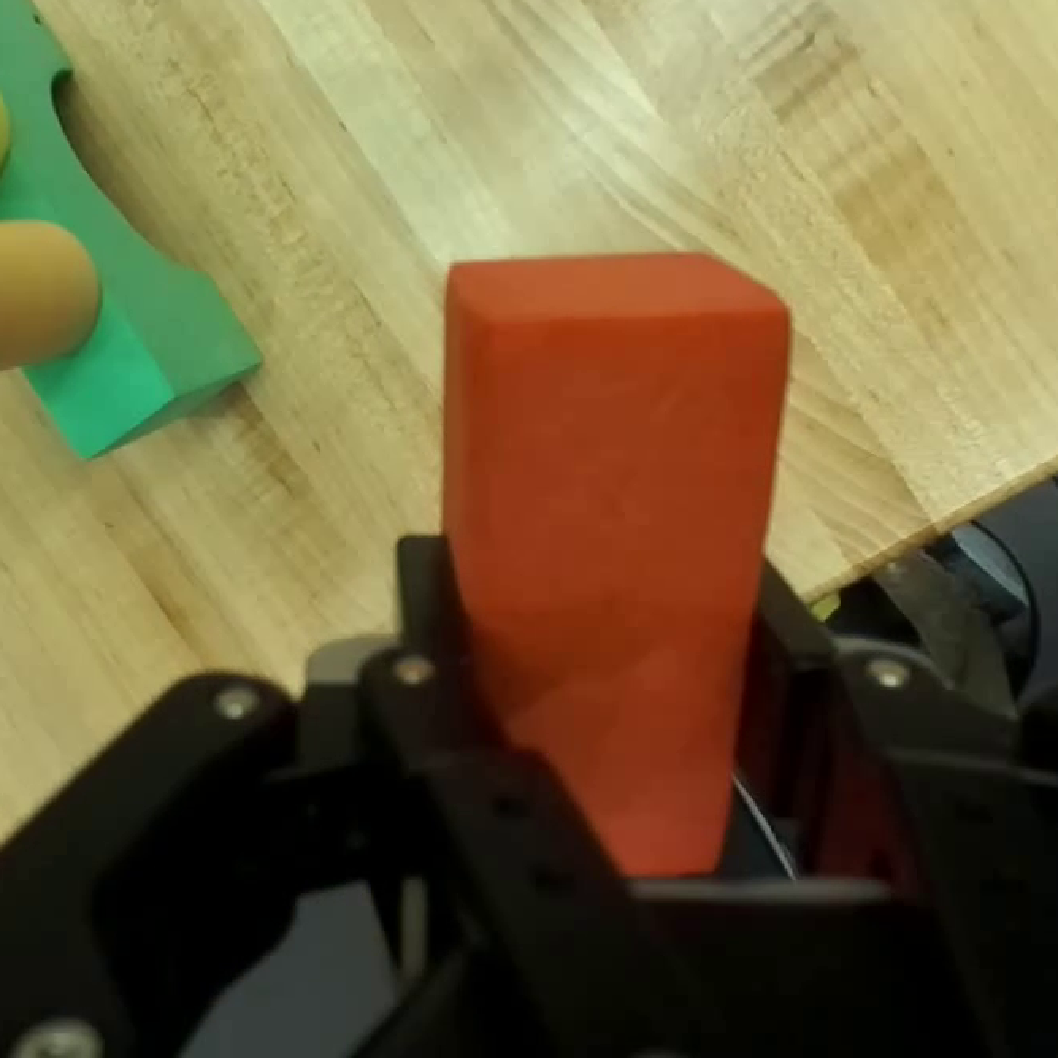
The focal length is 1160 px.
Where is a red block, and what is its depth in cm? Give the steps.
Pixel: (617, 422)
Edge pixels: (451, 562), (762, 567)
Size in pixels = √((762 - 451)² + (567 - 562)²) = 311 px
Physical size ≈ 3.8 cm
Depth = focal length · physical size / size in pixels = 1160 · 3.8 / 311 = 14.2 cm
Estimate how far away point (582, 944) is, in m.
0.08
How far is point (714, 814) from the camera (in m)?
0.15
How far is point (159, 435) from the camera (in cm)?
41.3
